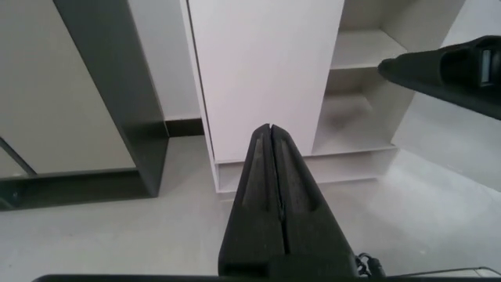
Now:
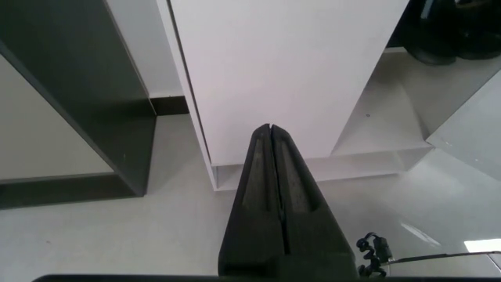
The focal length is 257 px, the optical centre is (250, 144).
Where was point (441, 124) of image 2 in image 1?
[398, 126]
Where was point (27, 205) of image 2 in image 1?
[55, 206]
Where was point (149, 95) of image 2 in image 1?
[165, 118]
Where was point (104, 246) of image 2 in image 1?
[119, 239]
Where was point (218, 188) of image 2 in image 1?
[220, 189]
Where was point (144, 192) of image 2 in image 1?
[157, 194]
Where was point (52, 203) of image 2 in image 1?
[77, 204]
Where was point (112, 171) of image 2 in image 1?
[134, 166]
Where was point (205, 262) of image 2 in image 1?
[208, 251]
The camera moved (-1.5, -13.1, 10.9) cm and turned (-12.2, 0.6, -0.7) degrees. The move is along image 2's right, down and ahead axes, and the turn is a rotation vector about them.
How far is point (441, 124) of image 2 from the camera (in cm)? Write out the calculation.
Same point in image 1: (398, 126)
Lens distortion: small
With the camera's turn undone = (398, 126) rotated by (12.2, -0.6, 0.7) degrees = (401, 71)
Disparity in y = 71 - 124 = -53 px
Pixels from centre = 71 - 144 = -73 px
Depth = (focal length · move down - pixels from centre · move ahead) / disparity = (257 · (-13.1) - (-73) · 10.9) / (-53) = (-3366.7 - (-795.7)) / (-53) = -2571 / (-53) = 48.5 cm
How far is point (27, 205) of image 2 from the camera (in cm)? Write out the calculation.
Same point in image 1: (55, 206)
Lens distortion: small
With the camera's turn undone = (55, 206) rotated by (12.2, -0.6, 0.7) degrees = (56, 148)
Disparity in y = 148 - 205 = -57 px
Pixels from centre = 148 - 144 = 4 px
Depth = (focal length · move down - pixels from centre · move ahead) / disparity = (257 · (-13.1) - 4 · 10.9) / (-57) = (-3366.7 - 43.6) / (-57) = -3410.3 / (-57) = 59.8 cm
